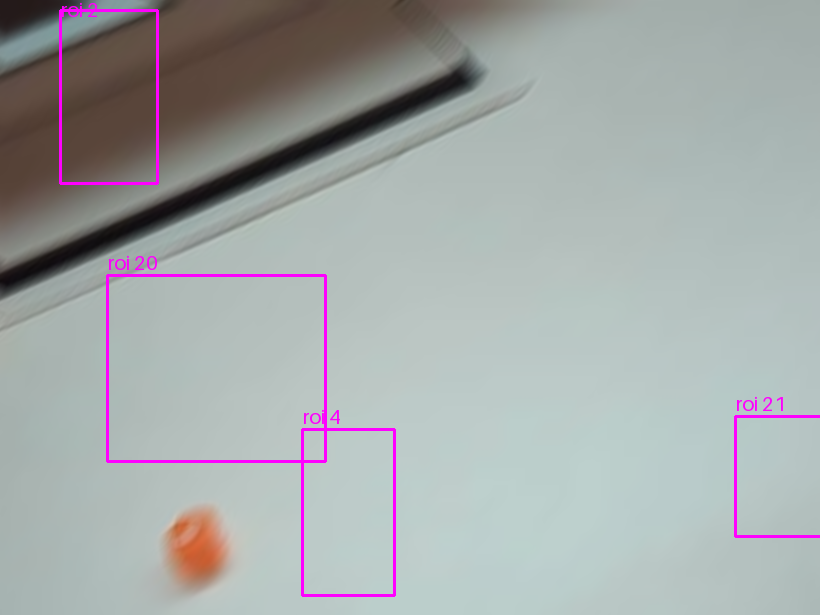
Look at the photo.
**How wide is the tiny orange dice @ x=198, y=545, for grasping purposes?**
I'd put it at 0.6 inches.

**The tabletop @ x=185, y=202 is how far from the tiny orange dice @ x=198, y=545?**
About 5.9 inches.

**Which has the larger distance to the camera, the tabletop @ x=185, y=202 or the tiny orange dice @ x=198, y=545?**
The tabletop sits farther back.

